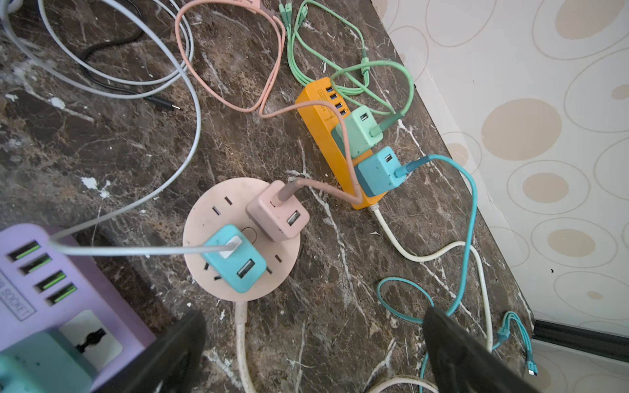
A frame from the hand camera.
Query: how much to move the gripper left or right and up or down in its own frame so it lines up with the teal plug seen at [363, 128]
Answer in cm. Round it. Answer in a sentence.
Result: The sideways and vertical offset from the gripper's axis to the teal plug seen at [363, 128] is 5 cm right and 4 cm up.
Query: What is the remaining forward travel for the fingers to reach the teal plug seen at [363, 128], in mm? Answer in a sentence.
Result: The along-axis distance from the fingertips to the teal plug seen at [363, 128] works out to 168 mm.
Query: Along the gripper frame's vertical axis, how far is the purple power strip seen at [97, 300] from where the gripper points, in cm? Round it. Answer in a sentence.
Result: The up/down move of the end effector in its own frame that lines it up with the purple power strip seen at [97, 300] is 3 cm down.
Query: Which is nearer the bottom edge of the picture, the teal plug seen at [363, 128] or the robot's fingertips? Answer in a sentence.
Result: The robot's fingertips are closer to the bottom edge than the teal plug seen at [363, 128].
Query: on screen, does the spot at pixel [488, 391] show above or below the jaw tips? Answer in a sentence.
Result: The spot at pixel [488, 391] appears below the jaw tips in the camera image.
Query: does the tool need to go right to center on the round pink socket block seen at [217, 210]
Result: no
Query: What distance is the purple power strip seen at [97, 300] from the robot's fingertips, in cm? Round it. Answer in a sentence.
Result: The distance separating the purple power strip seen at [97, 300] from the fingertips is 14 cm.
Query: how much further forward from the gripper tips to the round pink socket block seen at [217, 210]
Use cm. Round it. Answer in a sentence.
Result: The remaining forward travel before the fingers are even with the round pink socket block seen at [217, 210] is 10 cm.
